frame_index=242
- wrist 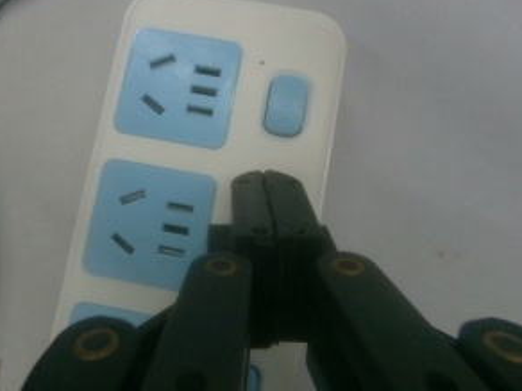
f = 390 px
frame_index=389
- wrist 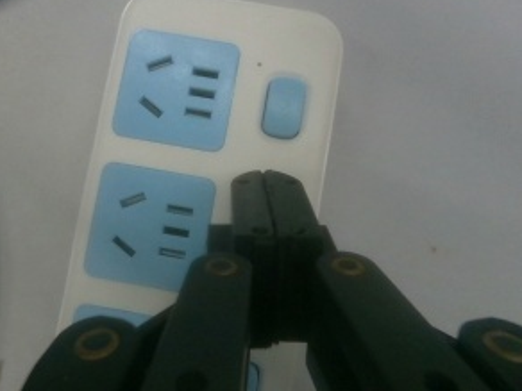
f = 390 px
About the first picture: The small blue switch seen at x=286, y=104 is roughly 1.2cm across.
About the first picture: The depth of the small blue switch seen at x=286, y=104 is 11.5cm.
